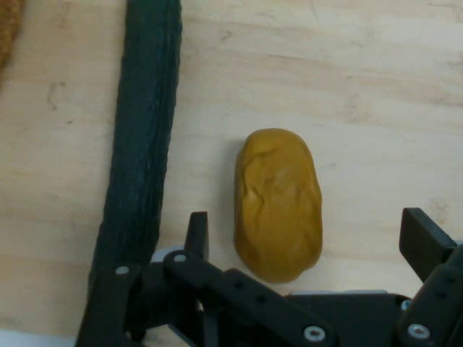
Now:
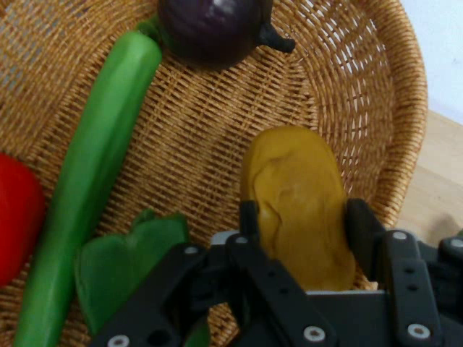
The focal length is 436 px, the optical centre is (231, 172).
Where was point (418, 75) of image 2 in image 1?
out of view
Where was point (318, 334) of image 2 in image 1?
on the gripper
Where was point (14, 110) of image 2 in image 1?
out of view
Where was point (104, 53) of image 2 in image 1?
out of view
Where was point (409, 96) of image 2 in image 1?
out of view
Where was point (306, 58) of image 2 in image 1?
out of view
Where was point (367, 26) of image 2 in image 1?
out of view
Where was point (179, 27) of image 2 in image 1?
out of view
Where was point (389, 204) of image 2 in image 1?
out of view
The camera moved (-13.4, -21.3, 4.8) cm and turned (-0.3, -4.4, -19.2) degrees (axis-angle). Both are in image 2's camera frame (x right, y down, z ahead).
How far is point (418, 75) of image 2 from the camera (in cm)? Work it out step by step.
In image 1: out of view, so can't triangulate
Depth by eye ~ 24.6 cm
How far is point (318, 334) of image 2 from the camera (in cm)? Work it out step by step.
In image 1: it moves with the camera, so can't triangulate
Depth by eye ~ 9.3 cm
